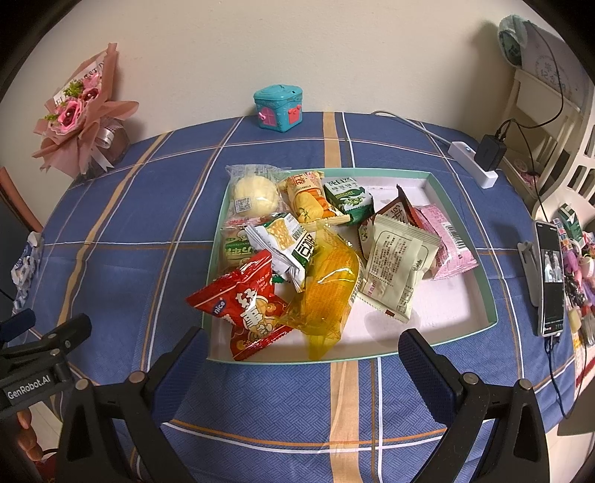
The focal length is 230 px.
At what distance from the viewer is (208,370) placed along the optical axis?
0.184 m

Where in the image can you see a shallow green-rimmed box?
(481, 280)

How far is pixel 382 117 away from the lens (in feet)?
1.419

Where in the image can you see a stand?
(528, 269)

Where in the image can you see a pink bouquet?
(80, 119)

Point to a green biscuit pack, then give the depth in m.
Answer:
[347,195], 0.243 m

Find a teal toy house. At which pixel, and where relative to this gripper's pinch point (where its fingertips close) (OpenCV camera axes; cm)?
(277,107), offset (-4.4, -31.6, 21.8)

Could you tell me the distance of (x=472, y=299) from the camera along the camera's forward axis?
0.203 m

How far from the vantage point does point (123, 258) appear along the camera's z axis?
259 millimetres

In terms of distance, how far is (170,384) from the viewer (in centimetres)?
6.4

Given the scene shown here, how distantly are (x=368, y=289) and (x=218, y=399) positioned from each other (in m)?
0.174

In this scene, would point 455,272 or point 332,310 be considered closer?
point 332,310

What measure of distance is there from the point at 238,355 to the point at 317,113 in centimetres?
50.0

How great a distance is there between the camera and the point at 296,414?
0.164m

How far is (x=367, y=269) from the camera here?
0.205 m

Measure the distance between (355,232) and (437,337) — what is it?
0.145 m

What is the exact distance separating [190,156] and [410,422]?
51.7 cm

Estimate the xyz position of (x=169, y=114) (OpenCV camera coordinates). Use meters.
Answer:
(-0.341, -0.382, 0.429)

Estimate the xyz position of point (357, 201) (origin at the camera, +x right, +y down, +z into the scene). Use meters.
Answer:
(0.061, -0.064, 0.236)

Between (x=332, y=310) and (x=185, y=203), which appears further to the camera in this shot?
(x=185, y=203)

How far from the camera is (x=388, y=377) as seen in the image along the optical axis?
17.6 cm

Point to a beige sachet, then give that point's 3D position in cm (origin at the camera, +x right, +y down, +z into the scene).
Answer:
(398,267), at (8.0, 0.5, 17.8)

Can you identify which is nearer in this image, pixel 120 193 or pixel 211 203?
pixel 211 203
